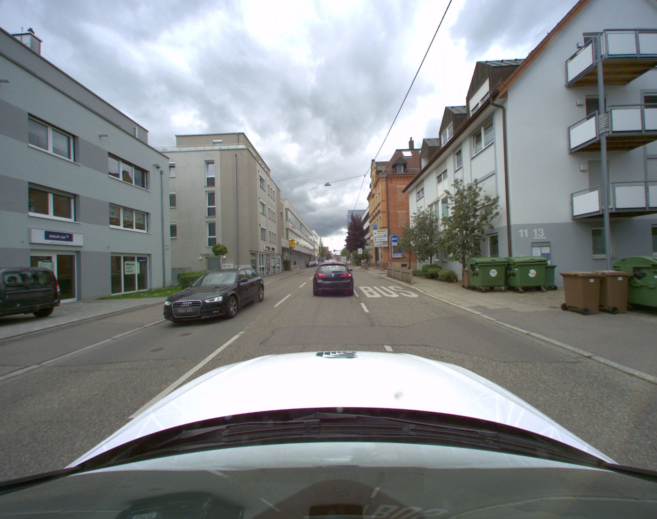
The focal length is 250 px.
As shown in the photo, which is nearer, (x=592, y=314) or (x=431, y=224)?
(x=592, y=314)

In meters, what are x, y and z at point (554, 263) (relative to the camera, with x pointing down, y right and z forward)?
(0.25, 9.60, 10.65)

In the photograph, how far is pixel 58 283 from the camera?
8.01m

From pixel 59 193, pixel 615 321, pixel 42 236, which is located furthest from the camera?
pixel 59 193

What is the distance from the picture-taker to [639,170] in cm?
1062

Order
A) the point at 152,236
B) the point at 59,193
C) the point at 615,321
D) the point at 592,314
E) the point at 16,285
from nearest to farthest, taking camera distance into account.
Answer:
1. the point at 615,321
2. the point at 592,314
3. the point at 16,285
4. the point at 59,193
5. the point at 152,236

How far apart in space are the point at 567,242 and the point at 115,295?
2258 centimetres

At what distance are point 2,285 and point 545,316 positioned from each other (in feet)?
47.2

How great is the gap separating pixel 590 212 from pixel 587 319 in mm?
6896

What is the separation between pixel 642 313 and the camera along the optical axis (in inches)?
240

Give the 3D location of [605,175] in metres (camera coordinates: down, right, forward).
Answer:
(-3.56, 11.84, 10.70)

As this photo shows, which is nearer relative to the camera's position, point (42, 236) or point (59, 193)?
point (42, 236)

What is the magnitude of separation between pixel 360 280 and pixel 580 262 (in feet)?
37.7

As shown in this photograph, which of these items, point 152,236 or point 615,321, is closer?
point 615,321

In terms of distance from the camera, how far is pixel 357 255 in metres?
51.5

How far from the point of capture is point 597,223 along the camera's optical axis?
34.9ft

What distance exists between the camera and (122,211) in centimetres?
1429

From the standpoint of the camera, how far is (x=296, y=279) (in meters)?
21.9

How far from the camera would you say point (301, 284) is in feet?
52.9

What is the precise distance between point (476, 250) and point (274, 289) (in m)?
10.9

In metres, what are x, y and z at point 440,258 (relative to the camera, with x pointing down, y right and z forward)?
(0.06, 8.08, 18.47)

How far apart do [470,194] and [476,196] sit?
2.90 feet

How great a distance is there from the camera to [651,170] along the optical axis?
10.7 meters
